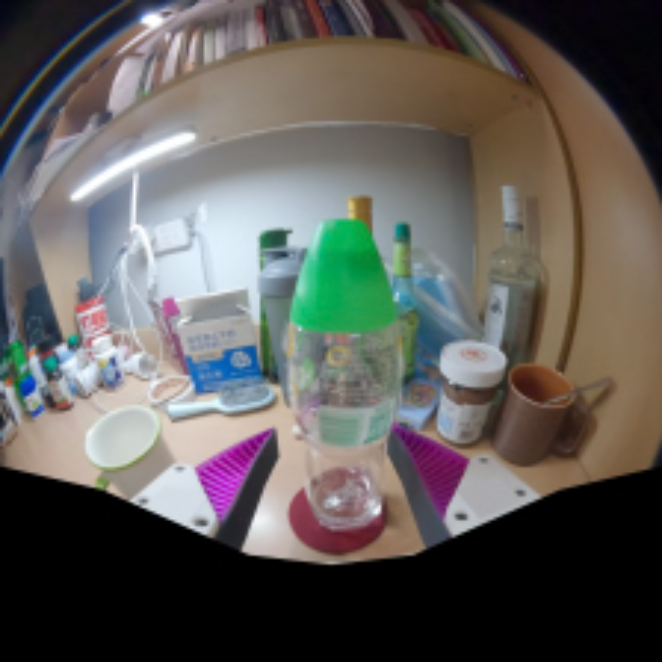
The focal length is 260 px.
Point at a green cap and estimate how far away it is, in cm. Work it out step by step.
Position in the image: (344, 285)
Edge pixels: (299, 276), (385, 276)
Apparent span = 385 - 299 = 86 px
Real span ≈ 4.0 cm
Depth = focal length · real span / apparent span = 260 · 4.0 / 86 = 12.1 cm
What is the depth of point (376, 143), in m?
0.466
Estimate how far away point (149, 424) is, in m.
0.205
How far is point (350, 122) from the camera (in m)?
0.360
